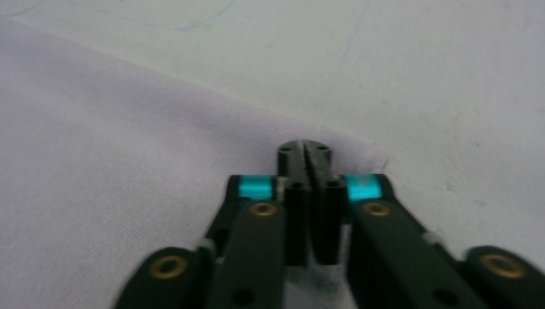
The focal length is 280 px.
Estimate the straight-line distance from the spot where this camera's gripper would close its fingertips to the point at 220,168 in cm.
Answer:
3.4

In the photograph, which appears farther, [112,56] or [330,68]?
[112,56]

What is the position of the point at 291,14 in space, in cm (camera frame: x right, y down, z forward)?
(1.0, -7.5, 14.9)

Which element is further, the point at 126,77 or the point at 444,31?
the point at 126,77

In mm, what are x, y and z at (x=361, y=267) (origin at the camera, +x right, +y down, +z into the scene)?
(21, 27, 66)

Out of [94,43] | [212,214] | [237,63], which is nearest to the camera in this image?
[212,214]

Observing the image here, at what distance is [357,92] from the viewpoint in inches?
5.01

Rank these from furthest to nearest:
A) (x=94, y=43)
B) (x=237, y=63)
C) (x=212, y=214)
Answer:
(x=94, y=43), (x=237, y=63), (x=212, y=214)

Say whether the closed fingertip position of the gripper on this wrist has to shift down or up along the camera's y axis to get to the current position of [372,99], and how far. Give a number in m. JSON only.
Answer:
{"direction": "up", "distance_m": 0.031}

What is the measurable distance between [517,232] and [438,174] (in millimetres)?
31

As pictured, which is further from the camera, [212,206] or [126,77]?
[126,77]

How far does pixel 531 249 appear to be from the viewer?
96 millimetres

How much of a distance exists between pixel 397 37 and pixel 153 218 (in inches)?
5.53

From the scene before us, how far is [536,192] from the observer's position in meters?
0.102

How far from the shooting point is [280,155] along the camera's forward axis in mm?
94

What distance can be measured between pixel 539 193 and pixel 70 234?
0.626 ft

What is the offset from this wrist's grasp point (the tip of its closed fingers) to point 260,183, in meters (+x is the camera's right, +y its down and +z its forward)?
(-0.012, 0.002, -0.031)

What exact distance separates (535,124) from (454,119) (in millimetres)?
29

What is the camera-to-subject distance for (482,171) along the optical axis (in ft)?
0.352

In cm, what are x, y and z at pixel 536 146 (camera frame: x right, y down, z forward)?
(10.2, -0.3, 10.8)

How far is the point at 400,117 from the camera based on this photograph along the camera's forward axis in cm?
12.0

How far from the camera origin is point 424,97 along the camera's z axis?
121 mm

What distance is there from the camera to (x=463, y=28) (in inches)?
5.13

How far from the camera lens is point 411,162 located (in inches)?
4.43

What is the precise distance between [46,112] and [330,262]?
0.166 metres

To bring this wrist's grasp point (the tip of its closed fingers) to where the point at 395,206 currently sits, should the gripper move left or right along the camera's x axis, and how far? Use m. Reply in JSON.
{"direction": "right", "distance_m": 0.025}

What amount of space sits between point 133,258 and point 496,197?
14.5cm
